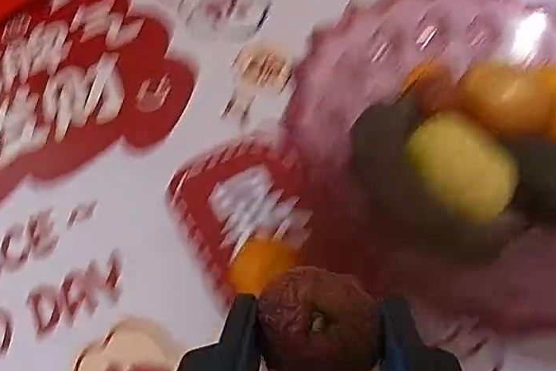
<question>If the brown fruit located at x=320, y=323 were picked up and set down right beside the yellow fruit located at x=465, y=169, would it have moved mostly away from the camera or toward the camera?</question>
<answer>away from the camera</answer>
<question>If the yellow fruit located at x=465, y=169 and the brown fruit located at x=320, y=323 were towed in a line straight toward the camera, would the brown fruit located at x=320, y=323 be in front?</question>
<answer>yes</answer>
<question>If you numbered the yellow fruit located at x=465, y=169 and the brown fruit located at x=320, y=323 from right to left, which would get number 1: the yellow fruit located at x=465, y=169 or the brown fruit located at x=320, y=323?</question>
<answer>the yellow fruit</answer>
<question>Is a leftward move in the image the correct choice for getting from the brown fruit located at x=320, y=323 to the yellow fruit located at x=465, y=169?</question>
<answer>no</answer>
<question>Would the gripper need to open less wide for the yellow fruit located at x=465, y=169 than for the brown fruit located at x=320, y=323?</question>
<answer>no</answer>
